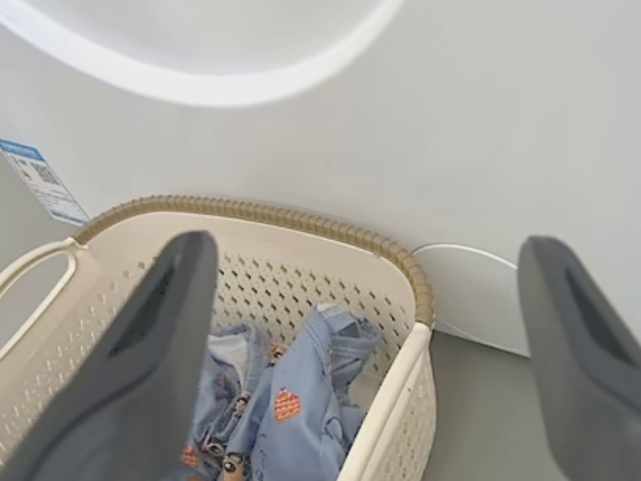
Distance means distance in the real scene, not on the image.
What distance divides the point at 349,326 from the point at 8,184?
54.2 centimetres

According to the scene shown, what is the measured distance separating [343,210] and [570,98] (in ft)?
0.64

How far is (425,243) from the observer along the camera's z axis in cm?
46.6

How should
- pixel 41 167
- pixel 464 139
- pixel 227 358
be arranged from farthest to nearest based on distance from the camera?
pixel 41 167 > pixel 227 358 > pixel 464 139

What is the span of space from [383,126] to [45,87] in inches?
11.54

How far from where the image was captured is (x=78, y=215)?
741 mm

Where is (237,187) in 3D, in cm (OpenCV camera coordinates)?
(-5.8, -3.7, 53.4)

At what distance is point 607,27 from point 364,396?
28.1 cm

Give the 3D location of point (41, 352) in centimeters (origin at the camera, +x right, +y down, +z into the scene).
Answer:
(-18.8, 7.5, 53.3)

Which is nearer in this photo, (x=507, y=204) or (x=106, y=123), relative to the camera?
(x=507, y=204)

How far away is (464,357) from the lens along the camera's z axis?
0.55 metres

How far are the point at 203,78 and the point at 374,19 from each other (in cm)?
15.7

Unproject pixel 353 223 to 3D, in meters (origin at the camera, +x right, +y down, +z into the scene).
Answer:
(0.022, -0.011, 0.492)

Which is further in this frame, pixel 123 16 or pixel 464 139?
pixel 123 16

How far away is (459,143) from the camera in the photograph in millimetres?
380

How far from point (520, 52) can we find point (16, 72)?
407mm

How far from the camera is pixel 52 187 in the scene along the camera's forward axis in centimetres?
71.5

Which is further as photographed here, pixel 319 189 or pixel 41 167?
pixel 41 167

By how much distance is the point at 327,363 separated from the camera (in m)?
0.45

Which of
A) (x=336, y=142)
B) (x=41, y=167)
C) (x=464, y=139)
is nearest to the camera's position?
(x=464, y=139)

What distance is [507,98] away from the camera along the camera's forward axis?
13.33 inches

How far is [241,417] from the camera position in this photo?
1.603ft

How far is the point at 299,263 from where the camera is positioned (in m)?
0.53
